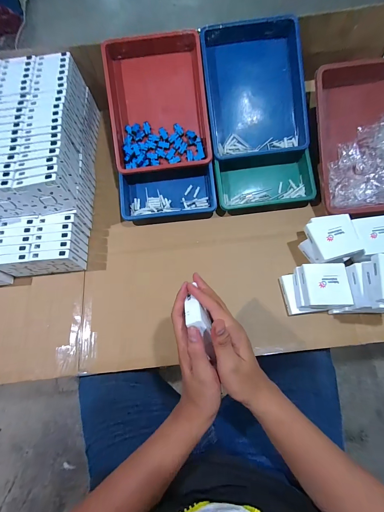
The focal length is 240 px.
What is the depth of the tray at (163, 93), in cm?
59.4
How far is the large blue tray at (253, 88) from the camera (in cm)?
59.1
